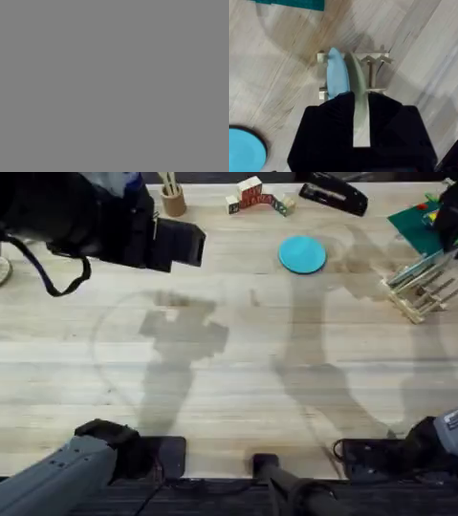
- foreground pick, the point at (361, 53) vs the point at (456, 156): The point at (361, 53)
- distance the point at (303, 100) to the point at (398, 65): 19.3 centimeters
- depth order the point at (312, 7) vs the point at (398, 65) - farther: The point at (398, 65)
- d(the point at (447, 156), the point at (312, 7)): 44.8 centimeters
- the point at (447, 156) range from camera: 41.3 centimeters
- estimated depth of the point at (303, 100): 33.3 centimeters
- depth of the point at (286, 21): 29.0 centimeters
